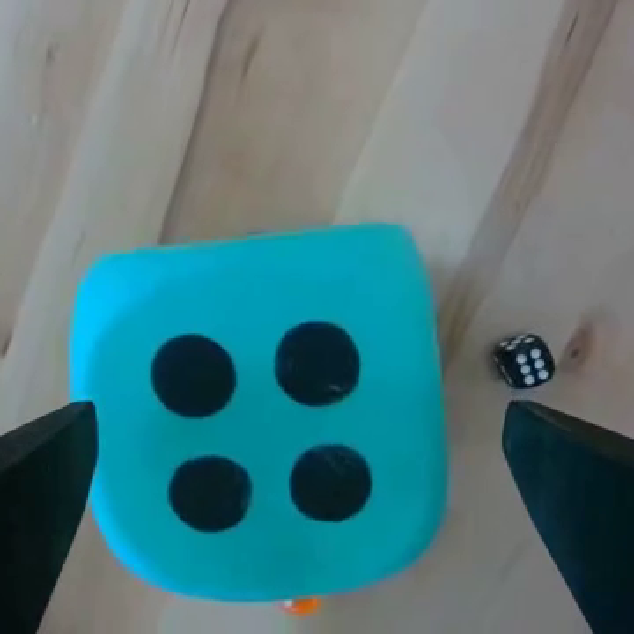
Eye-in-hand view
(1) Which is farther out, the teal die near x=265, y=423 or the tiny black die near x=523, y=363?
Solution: The tiny black die
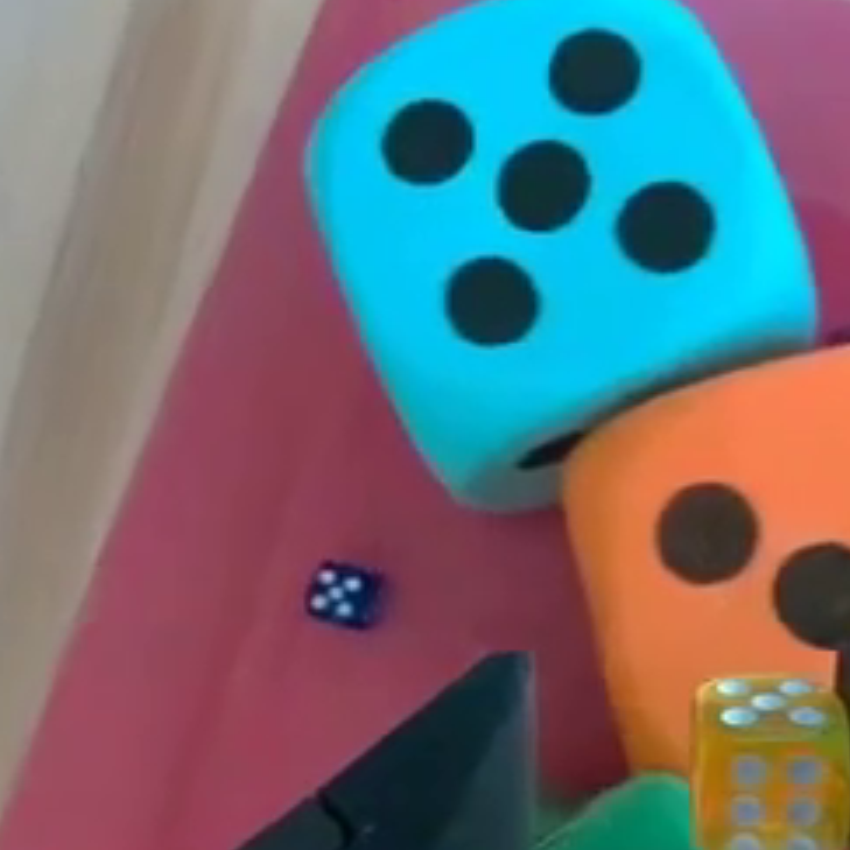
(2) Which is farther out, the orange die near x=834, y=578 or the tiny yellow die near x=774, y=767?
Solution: The orange die
